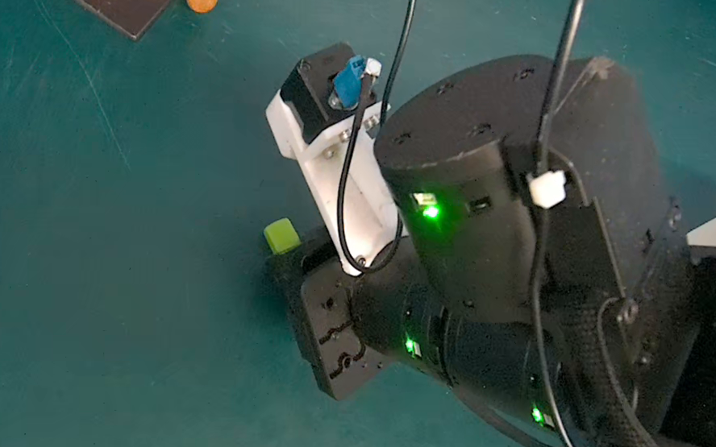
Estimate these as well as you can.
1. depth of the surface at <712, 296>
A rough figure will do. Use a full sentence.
The camera is separated from the surface at <712, 296> by 18 cm.
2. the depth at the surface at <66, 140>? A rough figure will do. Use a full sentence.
The camera sees the surface at <66, 140> at a depth of 31 cm.
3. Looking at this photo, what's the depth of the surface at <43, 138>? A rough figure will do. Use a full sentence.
In camera coordinates, the surface at <43, 138> has a depth of 31 cm.
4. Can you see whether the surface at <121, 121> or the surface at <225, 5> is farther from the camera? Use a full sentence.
Comparing the surface at <121, 121> with the surface at <225, 5>, the object at greater depth is the surface at <225, 5>.
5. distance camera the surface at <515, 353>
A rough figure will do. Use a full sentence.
By my estimate, the surface at <515, 353> is 18 cm from the camera.
